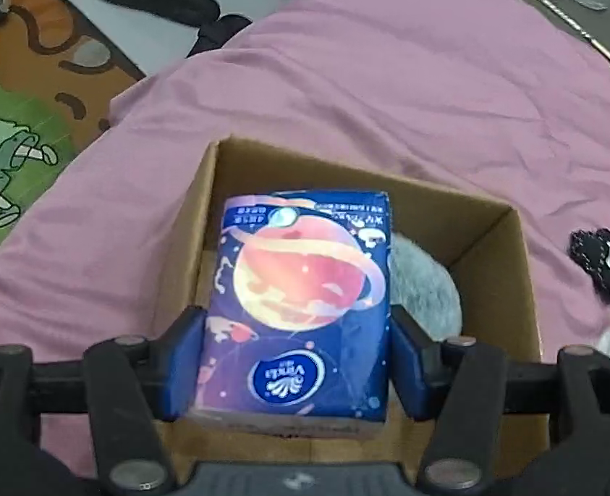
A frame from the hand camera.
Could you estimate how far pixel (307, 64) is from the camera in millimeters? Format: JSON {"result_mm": 392}
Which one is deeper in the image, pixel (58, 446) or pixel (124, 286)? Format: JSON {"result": "pixel (124, 286)"}
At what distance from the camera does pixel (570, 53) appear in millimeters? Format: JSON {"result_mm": 525}
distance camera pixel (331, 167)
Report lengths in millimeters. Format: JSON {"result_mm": 243}
